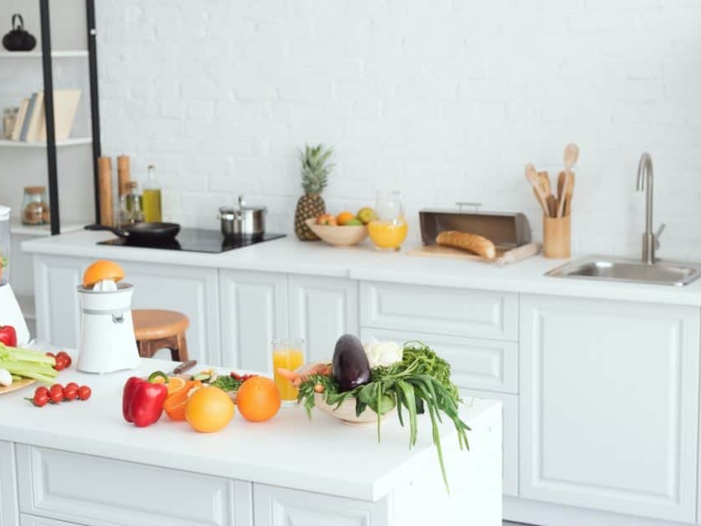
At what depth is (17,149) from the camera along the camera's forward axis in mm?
6088

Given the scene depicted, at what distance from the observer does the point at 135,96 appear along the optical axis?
5755 millimetres

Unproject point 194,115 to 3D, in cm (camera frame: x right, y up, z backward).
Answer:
(-73, 69, -561)

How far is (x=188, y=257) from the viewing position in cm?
494

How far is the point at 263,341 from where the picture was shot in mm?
4861

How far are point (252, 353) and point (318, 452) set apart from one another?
7.97 feet

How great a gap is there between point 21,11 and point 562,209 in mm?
2935

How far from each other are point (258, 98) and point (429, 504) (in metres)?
3.19

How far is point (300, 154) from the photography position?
17.6 feet

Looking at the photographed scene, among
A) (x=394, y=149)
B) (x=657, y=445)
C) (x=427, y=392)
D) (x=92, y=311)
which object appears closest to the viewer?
(x=427, y=392)

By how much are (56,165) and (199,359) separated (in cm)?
140

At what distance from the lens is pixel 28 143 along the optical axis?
564 cm

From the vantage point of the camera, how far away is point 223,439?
2.60 meters

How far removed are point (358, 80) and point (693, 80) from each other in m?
1.44

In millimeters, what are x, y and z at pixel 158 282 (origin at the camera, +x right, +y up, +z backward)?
(-817, -82, -5074)

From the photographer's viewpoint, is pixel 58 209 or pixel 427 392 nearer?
pixel 427 392

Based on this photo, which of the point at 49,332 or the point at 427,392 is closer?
the point at 427,392

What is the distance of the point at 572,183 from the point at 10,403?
248 centimetres

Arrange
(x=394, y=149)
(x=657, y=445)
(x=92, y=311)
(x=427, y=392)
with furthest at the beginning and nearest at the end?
(x=394, y=149) → (x=657, y=445) → (x=92, y=311) → (x=427, y=392)

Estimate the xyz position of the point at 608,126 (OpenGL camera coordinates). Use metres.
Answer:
(1.01, 0.53, -4.63)

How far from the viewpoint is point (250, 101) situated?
215 inches

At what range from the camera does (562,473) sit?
426 centimetres

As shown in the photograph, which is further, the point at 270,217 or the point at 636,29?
the point at 270,217
